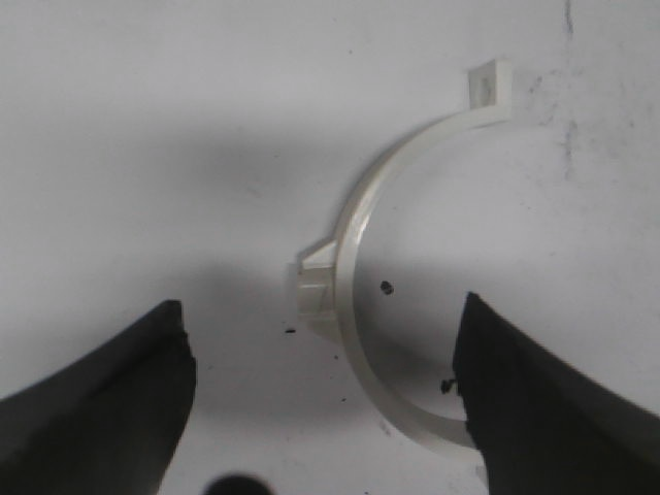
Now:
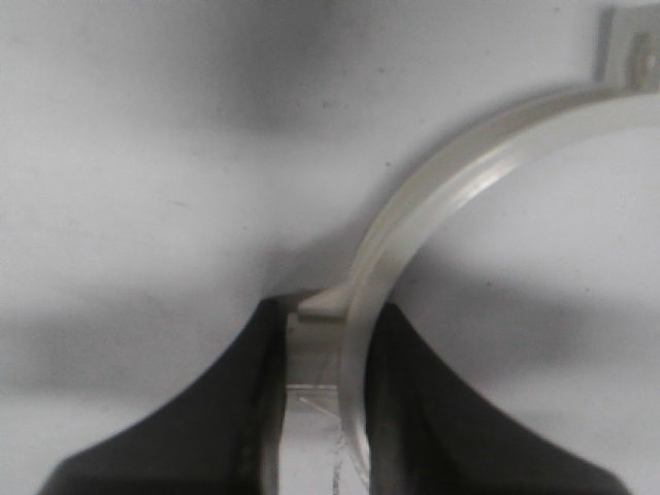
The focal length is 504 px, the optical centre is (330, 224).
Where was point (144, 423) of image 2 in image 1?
on the gripper
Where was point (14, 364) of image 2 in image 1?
out of view
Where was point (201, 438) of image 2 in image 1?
on the gripper
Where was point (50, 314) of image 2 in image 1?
out of view
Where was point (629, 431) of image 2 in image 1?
out of view
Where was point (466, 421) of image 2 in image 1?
on the gripper
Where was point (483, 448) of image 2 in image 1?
on the gripper
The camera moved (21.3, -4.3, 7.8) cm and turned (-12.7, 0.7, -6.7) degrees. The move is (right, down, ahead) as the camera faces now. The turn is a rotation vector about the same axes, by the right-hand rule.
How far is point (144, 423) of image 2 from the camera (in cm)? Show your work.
Same point in image 1: it moves with the camera, so can't triangulate
Depth ≈ 7.1 cm
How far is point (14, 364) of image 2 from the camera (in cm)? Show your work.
Same point in image 1: out of view, so can't triangulate
Depth ≈ 12.0 cm
